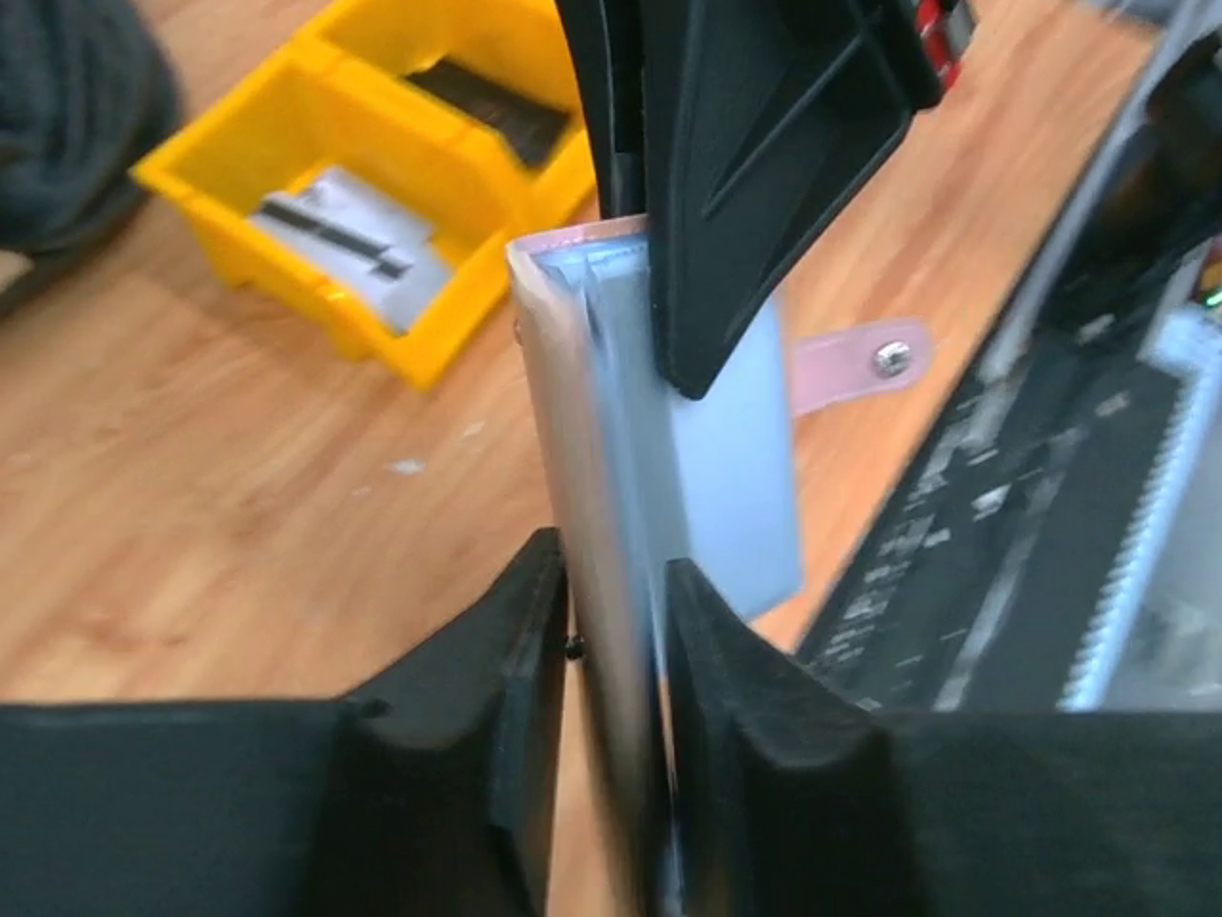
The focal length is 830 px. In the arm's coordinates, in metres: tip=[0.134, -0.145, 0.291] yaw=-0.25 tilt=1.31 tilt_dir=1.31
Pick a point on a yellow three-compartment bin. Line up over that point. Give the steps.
Yellow three-compartment bin: pixel (327, 109)
Where the gripper would land: (621, 569)
Error right in the image ≈ -0.168 m
Error up in the image ≈ 0.342 m
Image right, in the arm's axes = (cos(yaw), sin(yaw)) = (cos(-0.25), sin(-0.25)) = (0.969, -0.247)
Image up, in the arm's axes = (-sin(yaw), cos(yaw)) = (0.247, 0.969)
Move = error right * image right + error up * image up = -0.168 * (0.969, -0.247) + 0.342 * (0.247, 0.969) = (-0.078, 0.373) m
New position = tip + move = (0.134, -0.145) + (-0.078, 0.373) = (0.056, 0.228) m
Length of the move = sqrt((-0.078)^2 + 0.373^2) = 0.381 m
Lined up already (within 0.02 m)? 0.381 >= 0.02, so no
